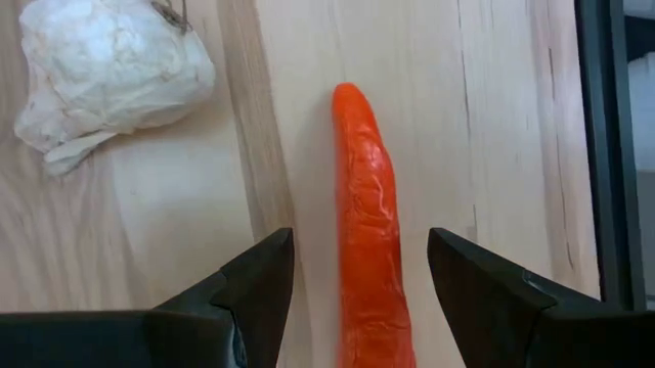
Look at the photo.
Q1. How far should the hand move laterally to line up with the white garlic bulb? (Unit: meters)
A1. About 0.064 m to the left.

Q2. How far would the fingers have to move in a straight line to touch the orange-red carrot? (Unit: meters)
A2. Something like 0.007 m.

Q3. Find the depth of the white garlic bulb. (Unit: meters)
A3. I'd say 0.078 m.

